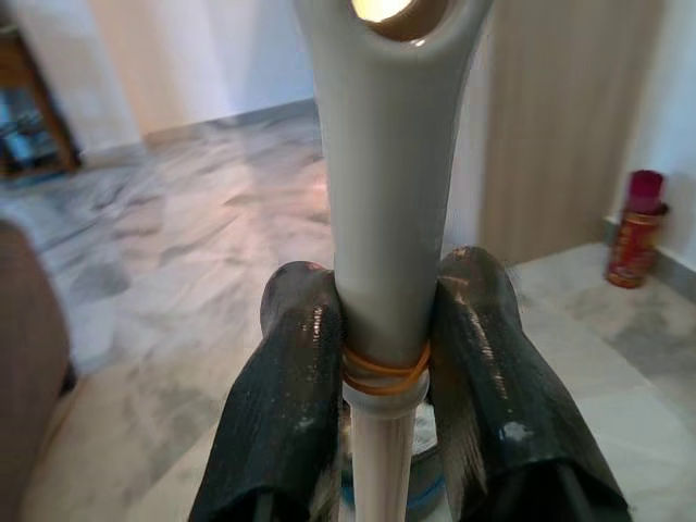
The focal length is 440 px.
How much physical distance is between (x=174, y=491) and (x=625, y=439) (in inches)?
35.80

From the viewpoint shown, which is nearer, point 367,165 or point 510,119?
point 367,165

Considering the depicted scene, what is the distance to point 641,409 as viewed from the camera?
916 millimetres

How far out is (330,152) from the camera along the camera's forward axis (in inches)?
2.74

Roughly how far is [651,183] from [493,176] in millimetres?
362

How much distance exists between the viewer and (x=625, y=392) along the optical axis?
945 millimetres

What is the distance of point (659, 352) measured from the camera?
3.310 feet

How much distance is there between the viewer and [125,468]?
931 millimetres

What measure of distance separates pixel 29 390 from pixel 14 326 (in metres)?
0.13

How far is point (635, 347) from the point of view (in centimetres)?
102.7

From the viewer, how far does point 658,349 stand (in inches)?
40.05

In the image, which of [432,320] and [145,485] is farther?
[145,485]

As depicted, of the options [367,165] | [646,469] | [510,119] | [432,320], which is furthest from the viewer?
[510,119]

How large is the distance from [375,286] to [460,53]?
4.0 centimetres

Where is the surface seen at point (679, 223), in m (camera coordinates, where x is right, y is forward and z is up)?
(0.821, 1.111, 0.090)

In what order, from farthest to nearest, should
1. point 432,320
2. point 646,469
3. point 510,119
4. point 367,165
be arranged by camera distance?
point 510,119, point 646,469, point 432,320, point 367,165

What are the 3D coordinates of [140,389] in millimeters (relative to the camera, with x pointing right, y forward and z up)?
(-524, 1089, -323)

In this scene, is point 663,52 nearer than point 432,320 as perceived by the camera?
No

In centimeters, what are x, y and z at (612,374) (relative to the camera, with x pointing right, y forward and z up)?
(57.7, 97.8, -25.6)

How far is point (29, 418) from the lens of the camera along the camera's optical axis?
85.4 centimetres

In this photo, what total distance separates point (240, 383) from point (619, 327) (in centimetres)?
122.0

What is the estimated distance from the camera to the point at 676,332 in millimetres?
1049

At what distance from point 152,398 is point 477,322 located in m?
1.16
